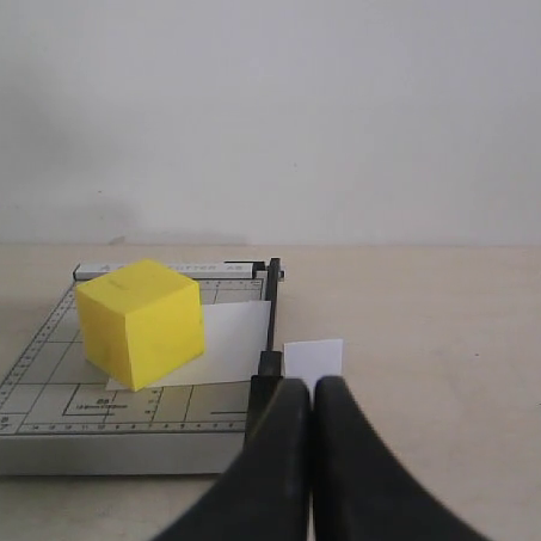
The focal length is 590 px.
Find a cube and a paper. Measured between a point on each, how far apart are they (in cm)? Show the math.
Cube: at (140, 311), depth ≈ 38.5 cm
Paper: at (235, 325), depth ≈ 47.6 cm
Gap across the image ≈ 5.4 cm
Depth gap = 47.6 − 38.5 = 9.1 cm
Distance = √(gap across the image² + depth gap²) = √(5.4² + 9.1²) = 10.6 cm
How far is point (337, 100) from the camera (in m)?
0.62
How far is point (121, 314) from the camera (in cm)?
37.8
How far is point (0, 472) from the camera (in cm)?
37.7
